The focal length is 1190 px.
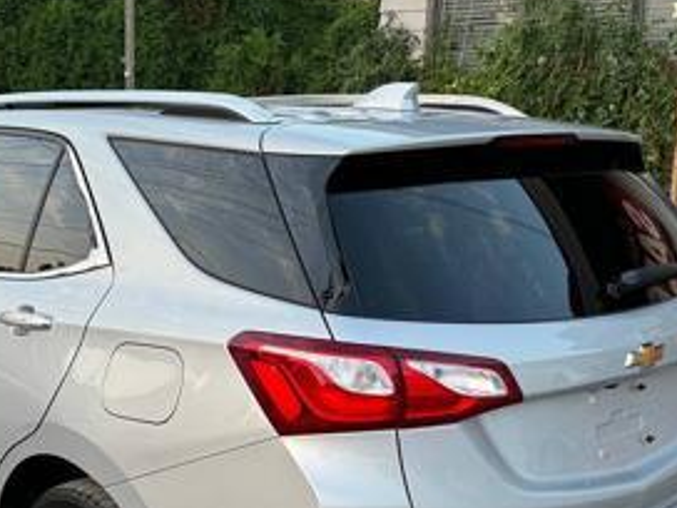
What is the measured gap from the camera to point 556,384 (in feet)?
8.70

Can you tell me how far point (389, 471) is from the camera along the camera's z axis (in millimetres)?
2433

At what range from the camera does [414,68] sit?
10.1 meters

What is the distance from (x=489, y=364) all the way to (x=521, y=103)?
635 cm

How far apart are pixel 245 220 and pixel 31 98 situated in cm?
132

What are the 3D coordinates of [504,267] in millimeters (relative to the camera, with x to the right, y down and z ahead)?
(377, 34, 2780)

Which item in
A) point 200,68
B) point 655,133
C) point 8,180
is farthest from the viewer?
point 200,68

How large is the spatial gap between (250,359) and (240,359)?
0.02 meters

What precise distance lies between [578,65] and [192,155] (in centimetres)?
610

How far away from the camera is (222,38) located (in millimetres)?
29033

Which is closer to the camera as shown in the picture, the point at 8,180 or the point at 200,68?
the point at 8,180

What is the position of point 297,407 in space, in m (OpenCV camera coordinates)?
(-0.09, 0.32, 2.44)

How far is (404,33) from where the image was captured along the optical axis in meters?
10.3

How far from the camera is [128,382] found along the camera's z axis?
2.74 meters

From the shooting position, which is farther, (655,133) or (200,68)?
(200,68)

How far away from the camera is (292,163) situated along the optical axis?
106 inches

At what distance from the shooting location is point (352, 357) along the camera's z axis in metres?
2.44

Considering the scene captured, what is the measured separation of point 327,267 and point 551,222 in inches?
27.6

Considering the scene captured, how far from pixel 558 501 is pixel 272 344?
75cm

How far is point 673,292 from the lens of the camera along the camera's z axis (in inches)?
125

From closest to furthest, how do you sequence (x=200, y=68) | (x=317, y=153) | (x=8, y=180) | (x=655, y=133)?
(x=317, y=153) < (x=8, y=180) < (x=655, y=133) < (x=200, y=68)

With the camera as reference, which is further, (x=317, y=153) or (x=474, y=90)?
(x=474, y=90)

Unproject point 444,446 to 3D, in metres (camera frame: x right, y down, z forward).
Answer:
(0.22, 0.40, 2.49)
